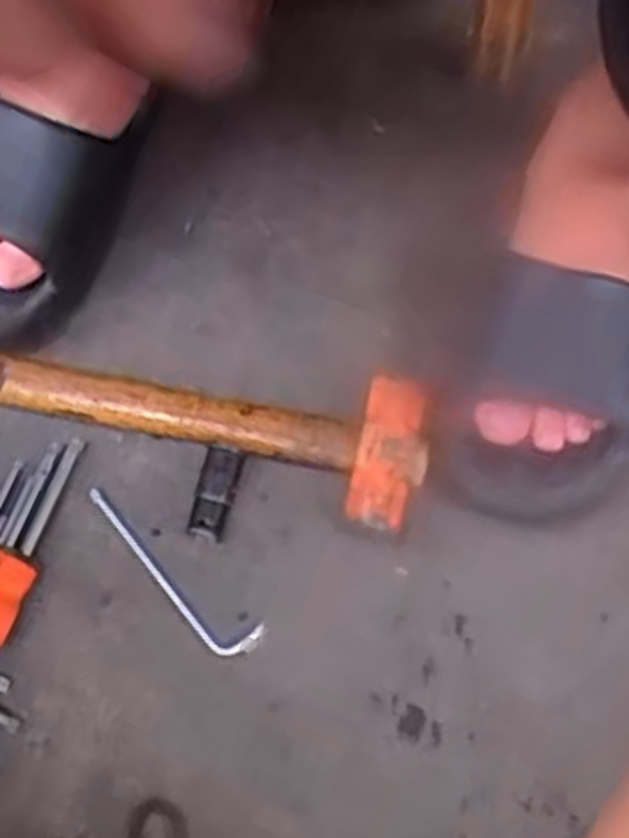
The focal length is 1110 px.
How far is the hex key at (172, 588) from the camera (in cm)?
66.8
